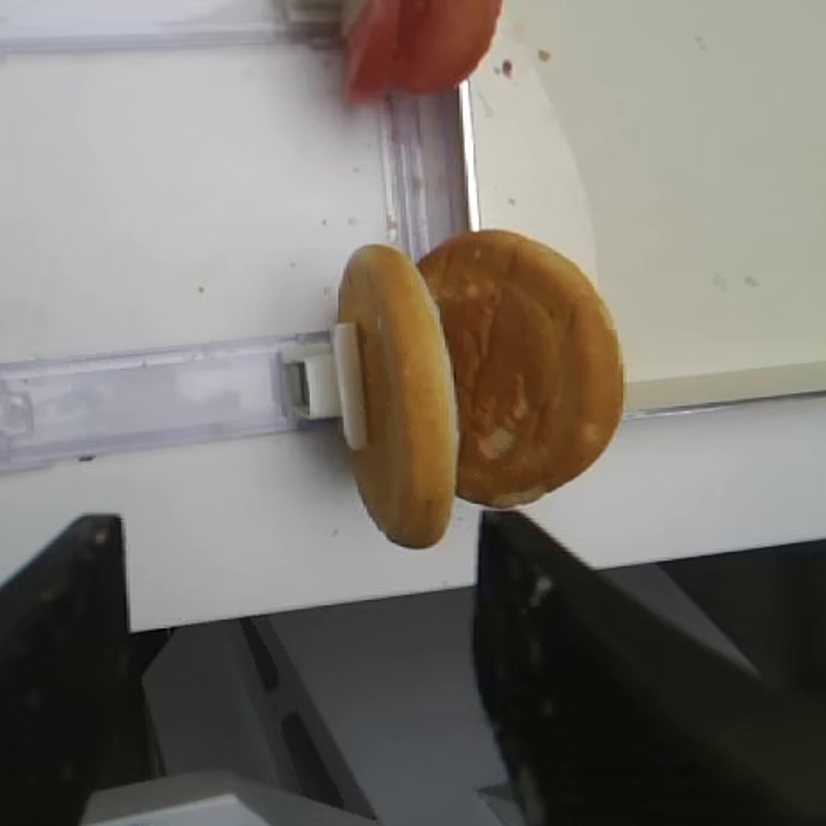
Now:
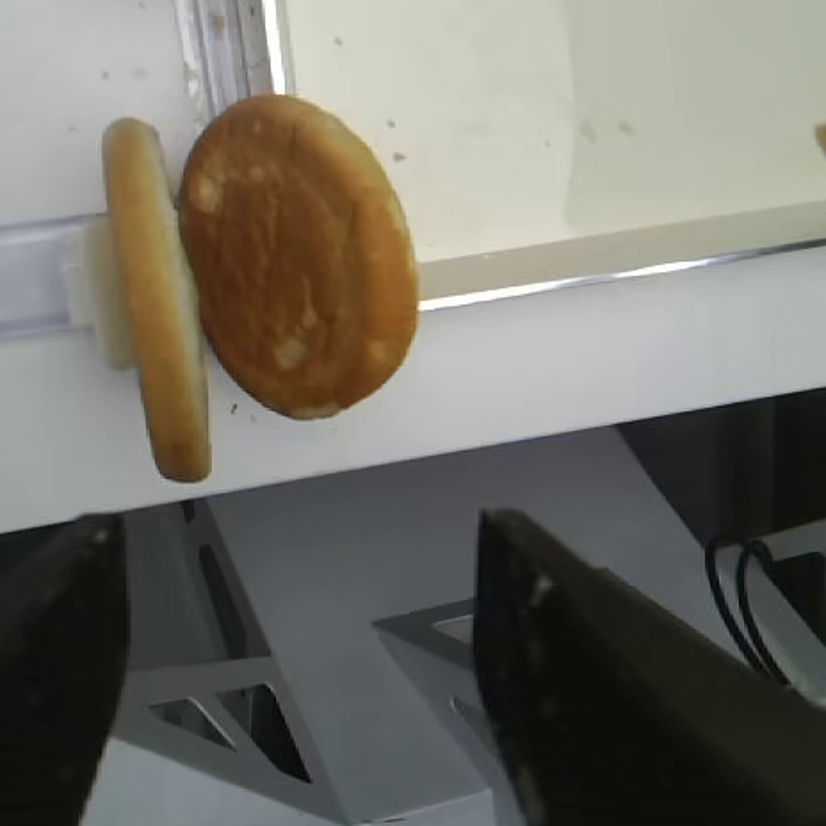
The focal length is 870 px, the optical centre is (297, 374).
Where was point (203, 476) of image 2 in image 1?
[435, 541]
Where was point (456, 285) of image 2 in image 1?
hidden
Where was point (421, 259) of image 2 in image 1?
hidden
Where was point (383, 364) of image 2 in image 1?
[594, 446]
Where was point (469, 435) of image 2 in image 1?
[622, 549]
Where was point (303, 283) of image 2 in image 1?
[516, 379]
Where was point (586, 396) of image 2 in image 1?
[728, 517]
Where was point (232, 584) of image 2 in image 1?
[327, 746]
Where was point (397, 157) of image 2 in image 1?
hidden
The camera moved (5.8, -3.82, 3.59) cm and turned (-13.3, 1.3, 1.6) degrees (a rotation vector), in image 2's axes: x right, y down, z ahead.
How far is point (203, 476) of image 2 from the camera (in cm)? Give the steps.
Same point in image 1: (435, 541)
Lens distortion: small
Without the rotation = (435, 541) rotated by (13.3, -1.3, -1.6) degrees = (414, 333)
Disparity in x = 414 - 203 = 211 px
Pixels from centre = 414 - 297 = 117 px
Depth = (focal length · move right - pixels from centre · move ahead) / disparity = (870 · 5.8 - 117 · 3.59) / 211 = (5046 - 420.03) / 211 = 4625.97 / 211 = 21.9 cm
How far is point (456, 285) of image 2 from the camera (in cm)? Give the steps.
Same point in image 1: hidden, so can't triangulate
Estimated depth ≈ 27.9 cm
